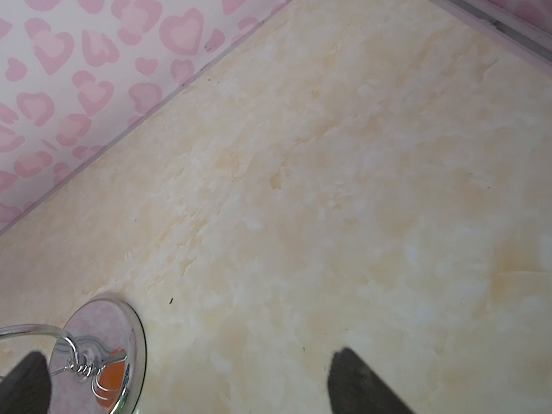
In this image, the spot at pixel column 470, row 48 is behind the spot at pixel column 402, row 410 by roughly 31.8 cm.
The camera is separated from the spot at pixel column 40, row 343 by 46.1 cm.
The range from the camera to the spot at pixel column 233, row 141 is 46.8 cm.
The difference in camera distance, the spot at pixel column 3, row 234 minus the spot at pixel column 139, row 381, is 22.7 cm.
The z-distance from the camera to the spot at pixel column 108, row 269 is 46.5 cm.
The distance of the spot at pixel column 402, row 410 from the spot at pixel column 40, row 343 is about 54.4 cm.
